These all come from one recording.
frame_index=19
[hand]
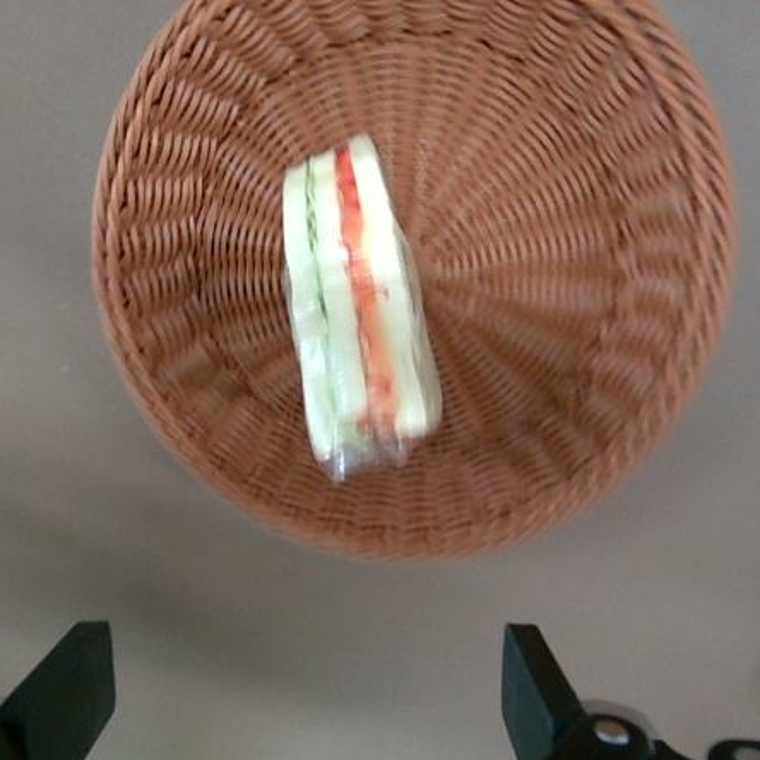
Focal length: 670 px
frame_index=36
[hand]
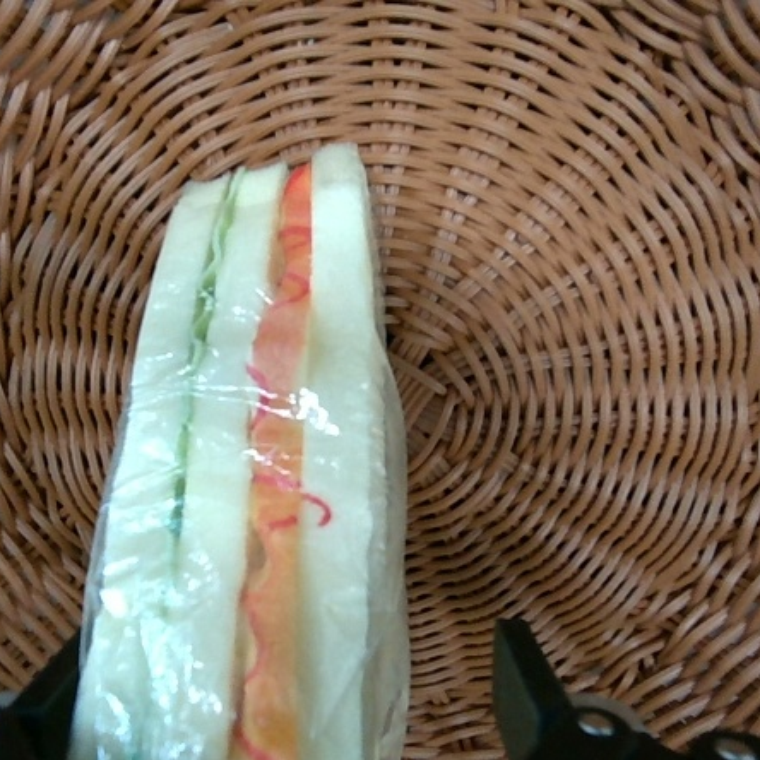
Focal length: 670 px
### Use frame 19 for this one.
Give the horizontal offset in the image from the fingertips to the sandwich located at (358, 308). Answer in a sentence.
The lateral move that lines the hand up with the sandwich located at (358, 308) is 1.1 cm right.

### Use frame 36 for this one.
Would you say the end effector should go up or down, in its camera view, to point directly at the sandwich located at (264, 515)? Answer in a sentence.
In the camera picture, the vertical way to aim at the sandwich located at (264, 515) is up.

